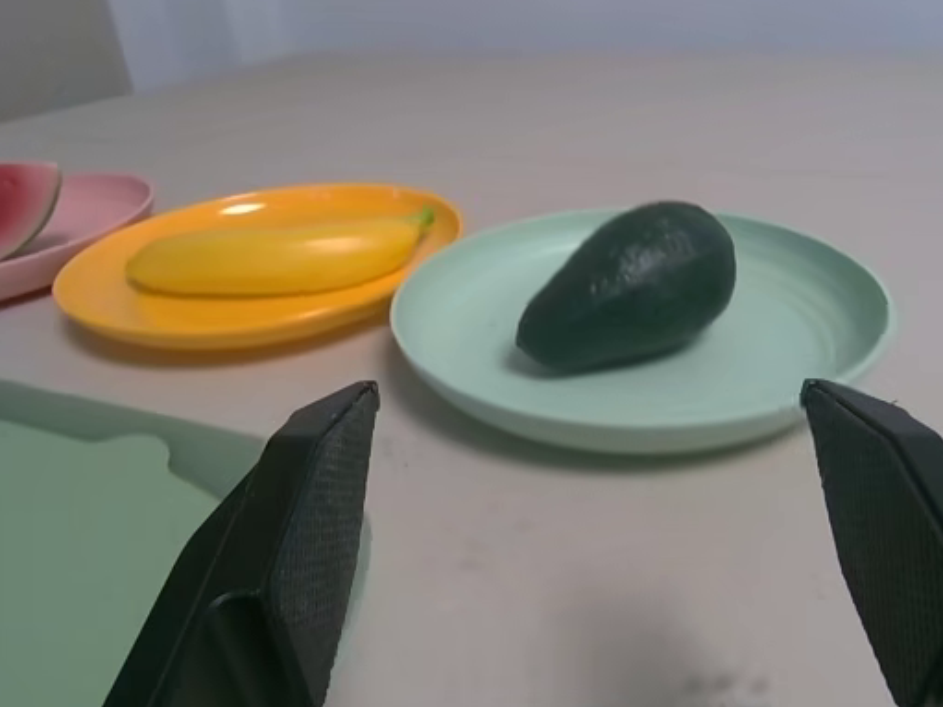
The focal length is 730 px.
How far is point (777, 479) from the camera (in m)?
0.222
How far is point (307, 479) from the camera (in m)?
0.095
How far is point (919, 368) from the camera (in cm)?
26.9
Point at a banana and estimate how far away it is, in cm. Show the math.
Pixel: (322, 257)
Edges: (126, 274), (416, 246)
Size in pixels = sqrt((416 - 126)^2 + (274 - 246)^2) = 291 px
Physical size ≈ 14.3 cm
Distance = focal length * physical size / size in pixels = 730 * 14.3 / 291 = 35.9 cm
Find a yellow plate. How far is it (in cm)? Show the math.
Pixel: (91, 290)
Edges: (56, 299), (456, 238)
Size in pixels = sqrt((456 - 56)^2 + (299 - 238)^2) = 405 px
Physical size ≈ 18.4 cm
Distance = focal length * physical size / size in pixels = 730 * 18.4 / 405 = 33.2 cm
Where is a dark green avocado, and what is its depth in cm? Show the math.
Pixel: (648, 279)
Edges: (559, 370), (713, 216)
Size in pixels = sqrt((713 - 559)^2 + (370 - 216)^2) = 218 px
Physical size ≈ 7.9 cm
Distance = focal length * physical size / size in pixels = 730 * 7.9 / 218 = 26.5 cm
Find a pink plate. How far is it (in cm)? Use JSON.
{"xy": [100, 202], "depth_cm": 46.7}
